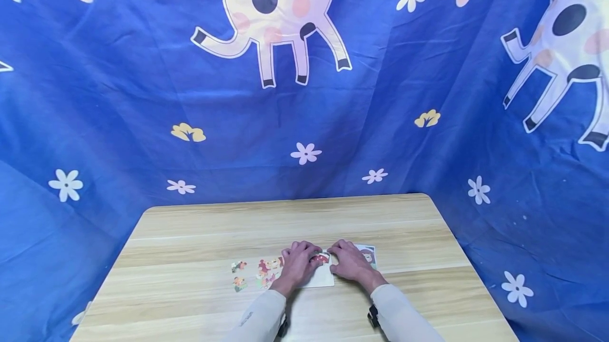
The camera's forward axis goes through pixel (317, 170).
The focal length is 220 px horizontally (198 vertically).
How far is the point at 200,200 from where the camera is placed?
0.75 metres

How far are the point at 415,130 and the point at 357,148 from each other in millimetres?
170

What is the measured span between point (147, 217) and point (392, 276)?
766 millimetres

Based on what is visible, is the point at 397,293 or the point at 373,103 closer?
the point at 397,293

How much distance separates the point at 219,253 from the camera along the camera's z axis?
0.64 meters

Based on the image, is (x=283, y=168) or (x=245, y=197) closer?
(x=283, y=168)

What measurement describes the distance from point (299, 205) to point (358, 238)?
23.9 centimetres

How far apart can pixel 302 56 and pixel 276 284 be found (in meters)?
0.56

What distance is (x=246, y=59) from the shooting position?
1.370 ft

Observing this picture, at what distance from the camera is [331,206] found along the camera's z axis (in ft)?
2.67

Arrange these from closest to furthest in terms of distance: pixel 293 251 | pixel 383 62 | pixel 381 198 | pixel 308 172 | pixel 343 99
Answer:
pixel 383 62
pixel 343 99
pixel 293 251
pixel 308 172
pixel 381 198

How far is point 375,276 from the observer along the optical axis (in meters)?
0.52

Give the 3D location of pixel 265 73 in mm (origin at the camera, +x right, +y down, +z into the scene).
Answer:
(-105, -216, 449)

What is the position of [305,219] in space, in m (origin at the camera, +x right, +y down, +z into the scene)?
(-0.045, 0.185, 0.757)

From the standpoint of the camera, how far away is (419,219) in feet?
2.56

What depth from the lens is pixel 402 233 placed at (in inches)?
28.76

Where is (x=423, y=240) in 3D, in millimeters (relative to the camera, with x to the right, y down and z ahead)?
(335, 249, 716)

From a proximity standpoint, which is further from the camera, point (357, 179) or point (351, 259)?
point (357, 179)

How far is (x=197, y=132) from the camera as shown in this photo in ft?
1.70

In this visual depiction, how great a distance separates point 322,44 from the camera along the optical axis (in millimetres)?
452

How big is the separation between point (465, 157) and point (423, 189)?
27.1 centimetres

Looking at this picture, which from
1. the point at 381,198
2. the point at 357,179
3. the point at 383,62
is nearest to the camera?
the point at 383,62

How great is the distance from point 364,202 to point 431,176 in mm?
254
